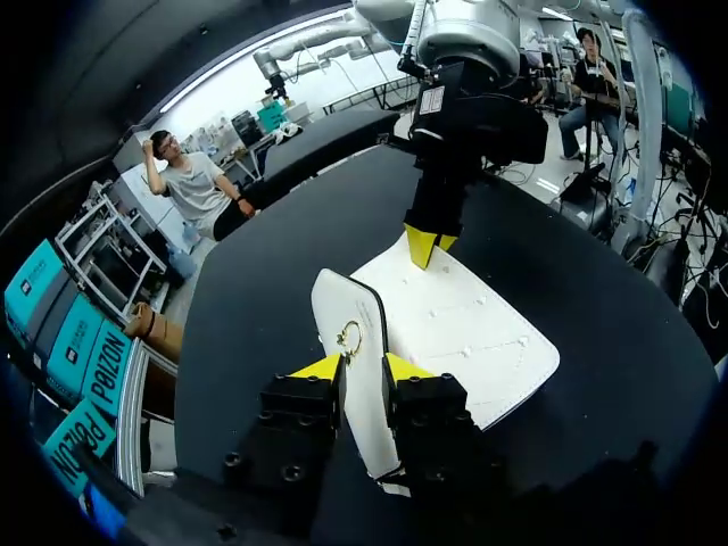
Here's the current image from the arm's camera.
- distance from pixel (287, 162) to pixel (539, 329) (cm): 112.4
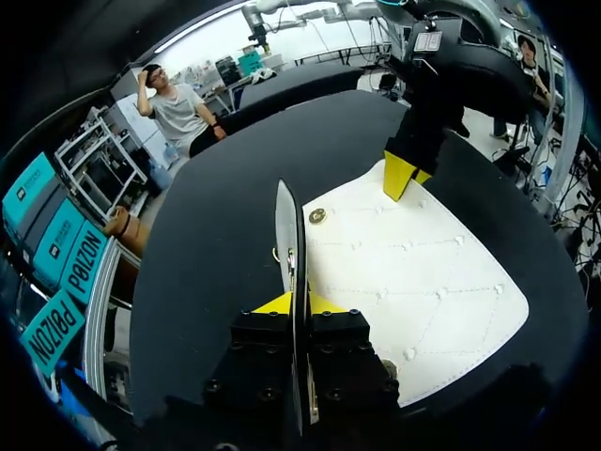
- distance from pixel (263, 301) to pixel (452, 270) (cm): 17.8
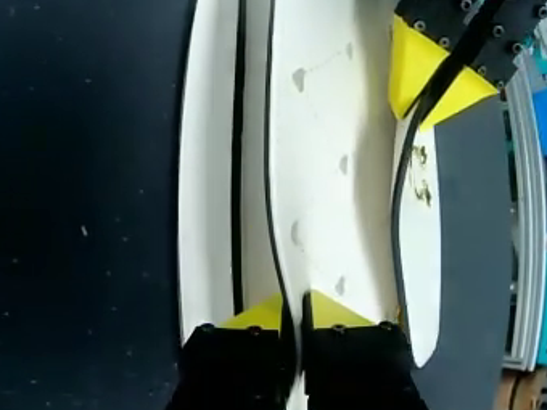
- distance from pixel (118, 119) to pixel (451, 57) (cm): 13.8
